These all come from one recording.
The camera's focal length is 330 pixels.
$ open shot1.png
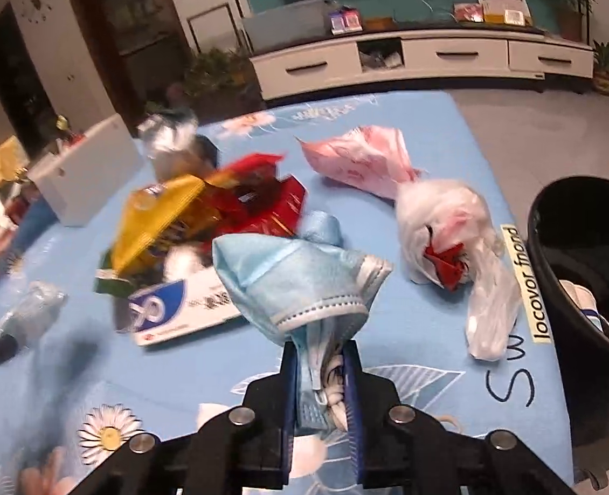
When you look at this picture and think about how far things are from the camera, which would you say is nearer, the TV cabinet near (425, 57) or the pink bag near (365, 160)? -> pink bag
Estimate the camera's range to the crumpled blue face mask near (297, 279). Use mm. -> 99
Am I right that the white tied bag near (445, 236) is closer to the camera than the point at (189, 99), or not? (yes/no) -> Yes.
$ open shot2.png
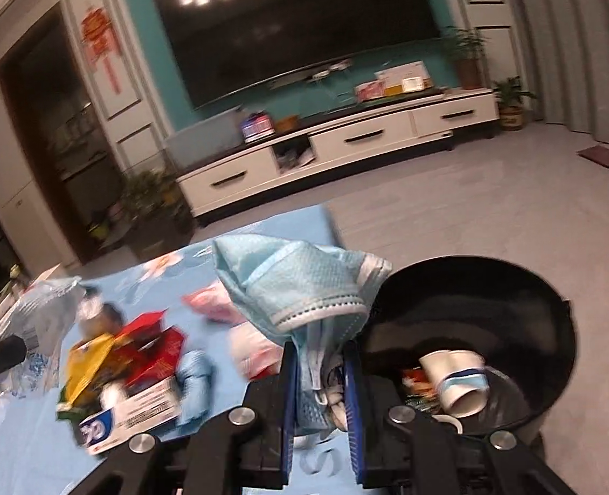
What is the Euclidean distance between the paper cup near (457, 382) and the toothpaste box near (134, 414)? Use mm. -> 369
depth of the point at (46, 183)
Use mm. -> 2263
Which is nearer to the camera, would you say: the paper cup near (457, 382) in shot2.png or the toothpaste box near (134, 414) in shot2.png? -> toothpaste box
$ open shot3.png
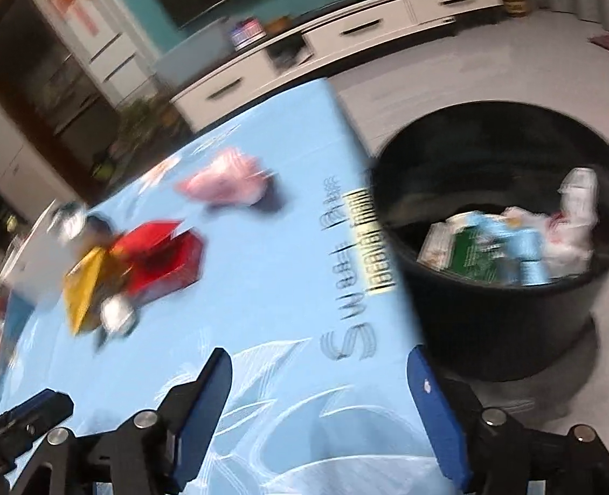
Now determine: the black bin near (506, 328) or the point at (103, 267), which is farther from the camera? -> point at (103, 267)
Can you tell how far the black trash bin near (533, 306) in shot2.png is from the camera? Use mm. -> 285
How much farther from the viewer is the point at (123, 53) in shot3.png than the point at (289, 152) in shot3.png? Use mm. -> 1292
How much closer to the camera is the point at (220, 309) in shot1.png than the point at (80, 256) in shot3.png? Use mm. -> 71
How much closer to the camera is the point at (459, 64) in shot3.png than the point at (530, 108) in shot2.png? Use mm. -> 661
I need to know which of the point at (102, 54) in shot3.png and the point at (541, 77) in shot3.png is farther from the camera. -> point at (102, 54) in shot3.png
